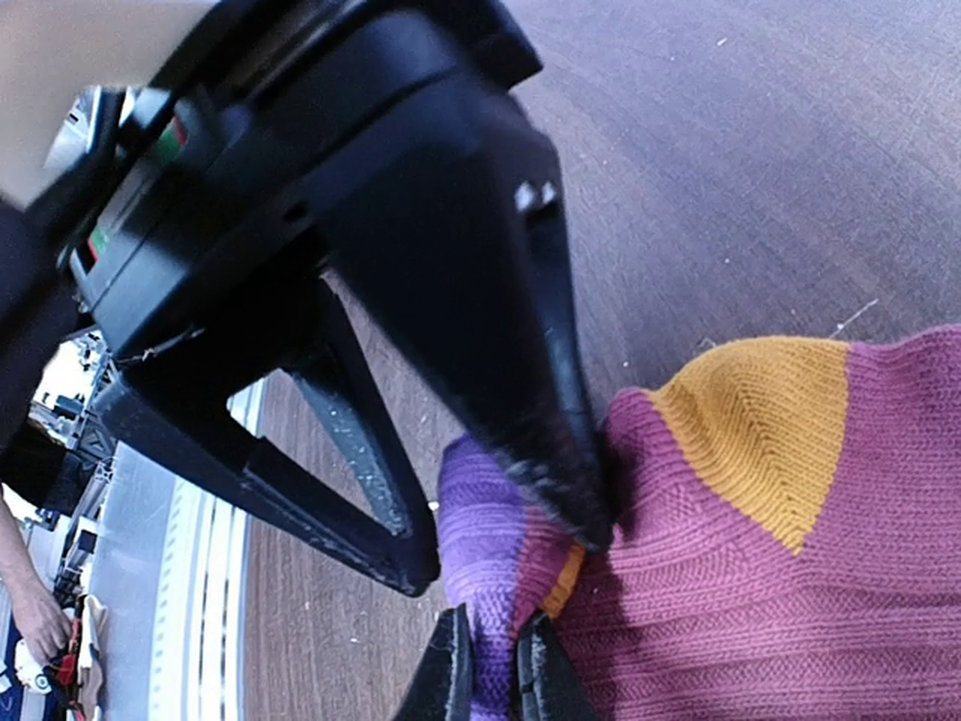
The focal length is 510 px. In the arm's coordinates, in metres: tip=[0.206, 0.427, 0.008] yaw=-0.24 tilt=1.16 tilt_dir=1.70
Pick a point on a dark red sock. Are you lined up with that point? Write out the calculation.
Dark red sock: pixel (751, 555)
Going straight down, the gripper lands at: (530, 632)
Error right in the picture ≈ 0.051 m
Error up in the picture ≈ 0.005 m
Picture right, in the arm's axes = (cos(yaw), sin(yaw)) = (cos(-0.24), sin(-0.24)) = (0.971, -0.238)
Picture up, in the arm's axes = (-sin(yaw), cos(yaw)) = (0.238, 0.971)
Move = error right × picture right + error up × picture up = 0.051 × (0.971, -0.238) + 0.005 × (0.238, 0.971) = (0.051, -0.007) m
New position = tip + move = (0.206, 0.427) + (0.051, -0.007) = (0.257, 0.420) m
Distance to move = √(0.051² + (-0.007)²) = 0.051 m
Lined up (within 0.02 m)? 0.051 ≥ 0.02, so no
